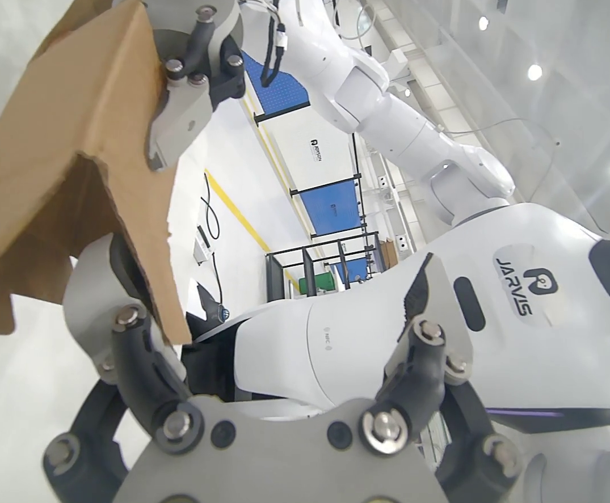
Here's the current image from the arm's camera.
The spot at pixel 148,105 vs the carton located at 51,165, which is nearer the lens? carton located at 51,165
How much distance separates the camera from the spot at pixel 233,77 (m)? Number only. 0.141
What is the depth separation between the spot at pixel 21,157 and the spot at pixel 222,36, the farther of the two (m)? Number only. 0.064
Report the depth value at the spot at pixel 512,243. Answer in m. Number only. 0.348
